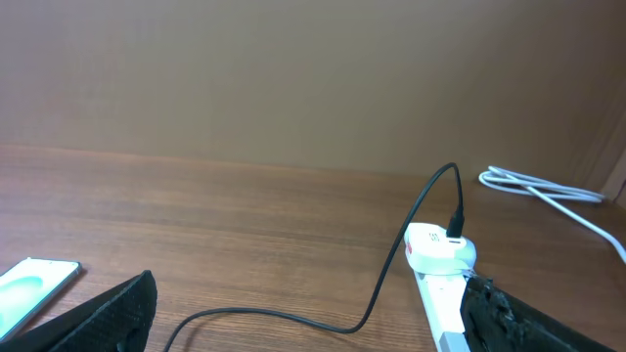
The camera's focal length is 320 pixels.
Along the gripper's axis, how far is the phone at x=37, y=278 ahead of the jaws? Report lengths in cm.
17.9 cm
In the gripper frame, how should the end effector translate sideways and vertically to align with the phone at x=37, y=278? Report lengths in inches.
Left 11.2 in / down 6.4 in
